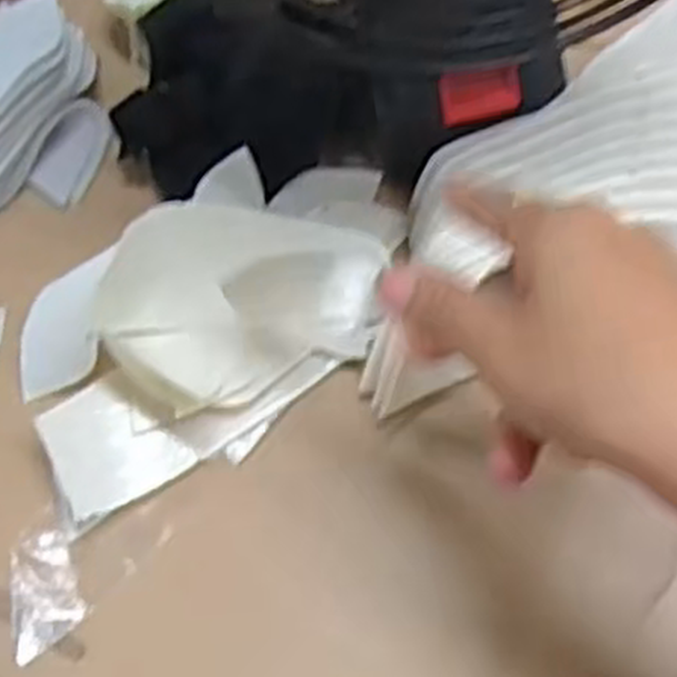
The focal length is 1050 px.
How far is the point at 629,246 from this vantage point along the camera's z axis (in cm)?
28.5

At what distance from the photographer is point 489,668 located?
0.382 m

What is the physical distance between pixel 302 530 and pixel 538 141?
0.584 ft

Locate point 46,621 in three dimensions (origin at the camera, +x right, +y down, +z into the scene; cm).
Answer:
(-11.2, 10.8, 39.1)

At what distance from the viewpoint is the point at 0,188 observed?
0.469m

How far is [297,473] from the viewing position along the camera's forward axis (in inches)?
16.29

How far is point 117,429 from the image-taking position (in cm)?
40.8

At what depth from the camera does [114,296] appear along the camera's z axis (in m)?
0.397

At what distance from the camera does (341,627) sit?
39.3 centimetres

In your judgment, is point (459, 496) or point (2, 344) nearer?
point (459, 496)

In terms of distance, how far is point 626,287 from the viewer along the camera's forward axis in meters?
0.271

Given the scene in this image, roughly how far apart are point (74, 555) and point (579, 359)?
0.228 m

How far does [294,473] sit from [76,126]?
19.1 cm

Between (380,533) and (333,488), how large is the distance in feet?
0.084

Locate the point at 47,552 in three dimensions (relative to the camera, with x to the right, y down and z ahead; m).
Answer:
(-0.114, 0.084, 0.402)

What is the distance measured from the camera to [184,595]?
400 mm

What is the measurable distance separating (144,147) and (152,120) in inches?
0.48

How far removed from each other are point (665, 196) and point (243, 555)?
212 millimetres

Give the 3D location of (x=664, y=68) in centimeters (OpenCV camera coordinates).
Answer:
(13.0, -10.7, 43.7)
